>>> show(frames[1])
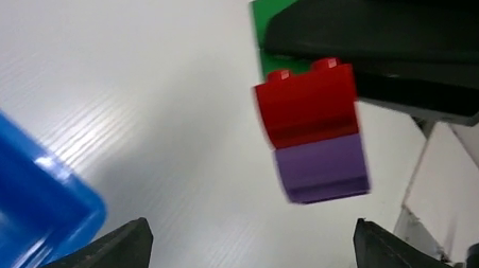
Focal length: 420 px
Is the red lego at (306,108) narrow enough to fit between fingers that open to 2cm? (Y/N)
N
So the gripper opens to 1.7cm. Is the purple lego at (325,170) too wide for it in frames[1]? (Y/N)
Y
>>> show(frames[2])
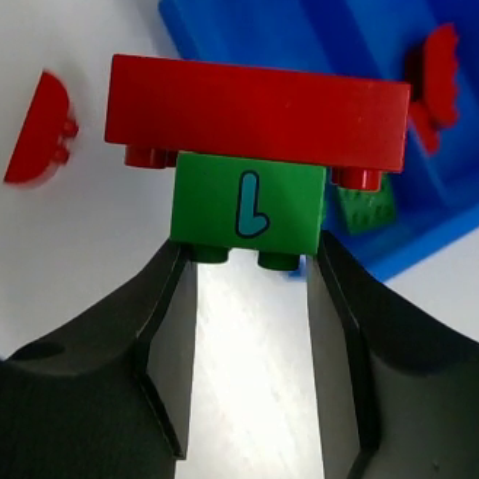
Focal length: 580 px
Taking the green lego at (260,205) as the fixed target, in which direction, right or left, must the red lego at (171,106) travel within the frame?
right
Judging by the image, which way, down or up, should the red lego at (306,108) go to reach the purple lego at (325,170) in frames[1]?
down
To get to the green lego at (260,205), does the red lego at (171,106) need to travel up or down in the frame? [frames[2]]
down
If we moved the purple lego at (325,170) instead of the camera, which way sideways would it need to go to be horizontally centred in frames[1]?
left
